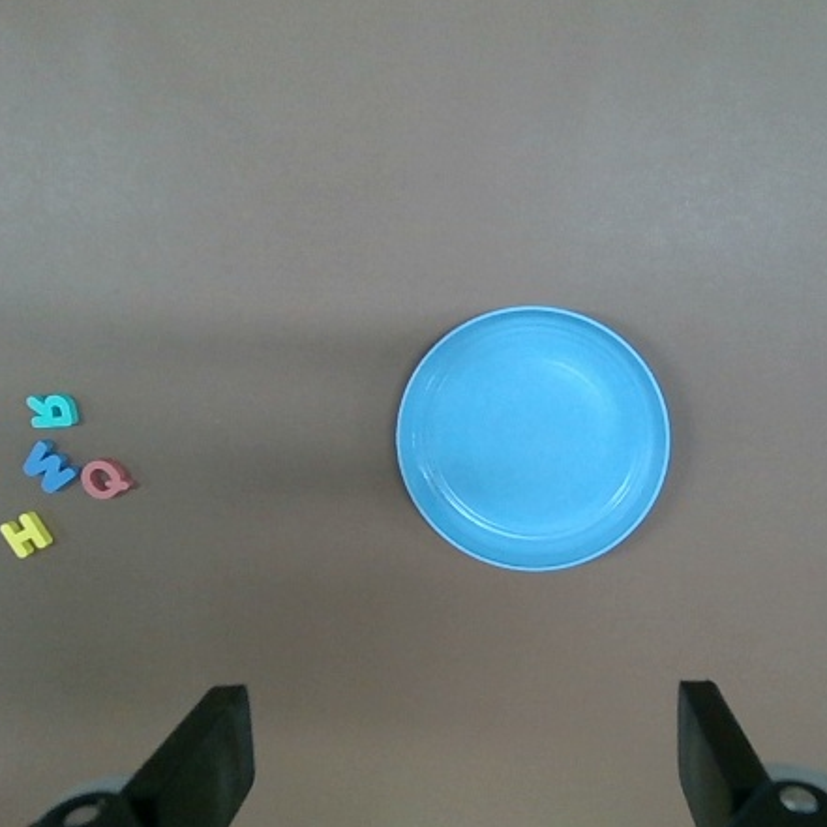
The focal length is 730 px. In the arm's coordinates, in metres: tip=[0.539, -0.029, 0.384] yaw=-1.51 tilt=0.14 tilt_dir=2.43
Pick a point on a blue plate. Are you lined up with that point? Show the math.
Blue plate: pixel (535, 437)
Going straight down, the gripper lands at: (544, 398)
Offset right in the image ~ -0.007 m
Offset up in the image ~ -0.030 m
Image right, in the arm's axes = (cos(yaw), sin(yaw)) = (cos(-1.51), sin(-1.51)) = (0.061, -0.998)
Image up, in the arm's axes = (-sin(yaw), cos(yaw)) = (0.998, 0.061)
Move = offset right * image right + offset up * image up = -0.007 * (0.061, -0.998) + (-0.030) * (0.998, 0.061) = (-0.030, 0.005) m
New position = tip + move = (0.539, -0.029) + (-0.030, 0.005) = (0.509, -0.024) m
Distance to move = sqrt((-0.030)**2 + 0.005**2) = 0.030 m
Lined up (within 0.02 m)? 0.030 >= 0.02, so no
